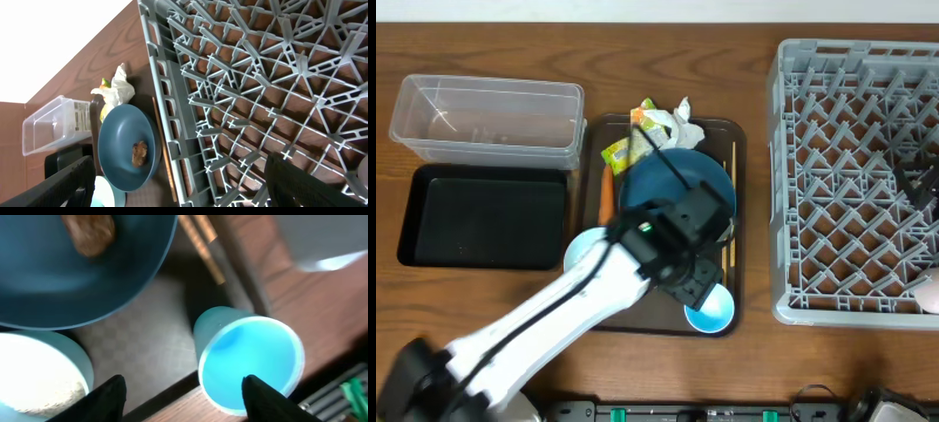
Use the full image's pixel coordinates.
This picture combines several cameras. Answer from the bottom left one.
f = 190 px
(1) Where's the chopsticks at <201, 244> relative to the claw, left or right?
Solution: right
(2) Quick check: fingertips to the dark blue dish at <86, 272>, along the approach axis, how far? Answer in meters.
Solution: 0.111 m
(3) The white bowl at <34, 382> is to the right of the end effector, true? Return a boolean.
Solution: false
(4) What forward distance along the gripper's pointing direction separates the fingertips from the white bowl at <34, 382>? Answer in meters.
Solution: 0.075 m
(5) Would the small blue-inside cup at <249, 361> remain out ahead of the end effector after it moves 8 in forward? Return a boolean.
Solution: false
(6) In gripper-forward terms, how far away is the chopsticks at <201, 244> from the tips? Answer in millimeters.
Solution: 127 mm
